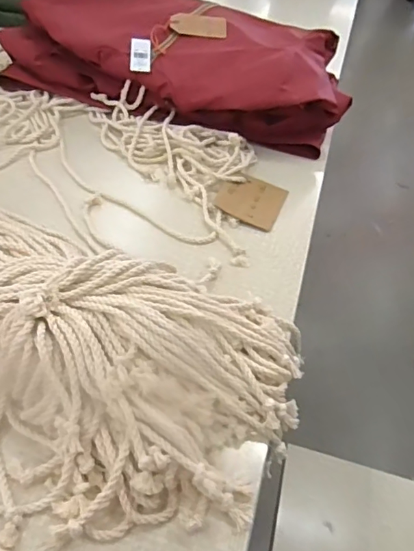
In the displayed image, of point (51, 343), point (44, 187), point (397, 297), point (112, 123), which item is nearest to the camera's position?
point (51, 343)

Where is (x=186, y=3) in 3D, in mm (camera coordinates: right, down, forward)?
(-41, -518, 939)

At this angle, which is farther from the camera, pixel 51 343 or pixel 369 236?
pixel 369 236

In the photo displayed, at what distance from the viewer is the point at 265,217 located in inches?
27.13

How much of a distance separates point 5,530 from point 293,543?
43.3 cm

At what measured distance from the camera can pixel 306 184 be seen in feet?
2.547

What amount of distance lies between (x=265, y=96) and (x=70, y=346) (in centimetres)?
52.2

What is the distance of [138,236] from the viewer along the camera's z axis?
64.2cm

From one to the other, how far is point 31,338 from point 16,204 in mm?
298

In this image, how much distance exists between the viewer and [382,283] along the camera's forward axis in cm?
180.2

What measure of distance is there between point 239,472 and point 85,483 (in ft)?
0.444

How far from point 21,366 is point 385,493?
1.936 ft

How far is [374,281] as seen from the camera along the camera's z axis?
1810mm

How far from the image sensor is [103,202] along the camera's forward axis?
2.220ft

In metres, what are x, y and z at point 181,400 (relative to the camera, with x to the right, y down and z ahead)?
(-0.023, 0.112, 0.426)

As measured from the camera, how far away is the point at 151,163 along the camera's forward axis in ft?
2.461

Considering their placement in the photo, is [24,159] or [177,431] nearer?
[177,431]

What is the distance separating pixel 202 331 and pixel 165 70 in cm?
52.1

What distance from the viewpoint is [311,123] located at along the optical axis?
0.803m

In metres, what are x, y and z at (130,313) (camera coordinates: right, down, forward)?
(-0.071, 0.035, 0.440)

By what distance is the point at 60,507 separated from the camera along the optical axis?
1.222ft

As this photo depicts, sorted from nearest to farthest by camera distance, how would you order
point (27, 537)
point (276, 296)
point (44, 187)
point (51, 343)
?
point (27, 537) → point (51, 343) → point (276, 296) → point (44, 187)

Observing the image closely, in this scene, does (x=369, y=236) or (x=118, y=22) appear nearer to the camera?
(x=118, y=22)
